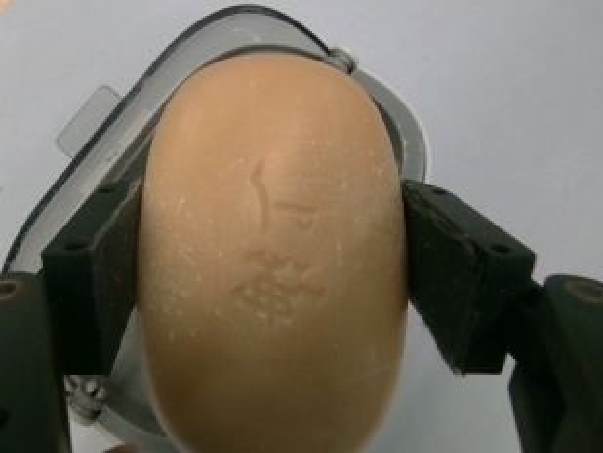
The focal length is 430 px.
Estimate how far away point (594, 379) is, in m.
0.053
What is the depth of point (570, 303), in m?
0.068
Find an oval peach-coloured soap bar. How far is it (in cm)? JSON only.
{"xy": [272, 233], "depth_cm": 8.0}
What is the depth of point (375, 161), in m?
0.094
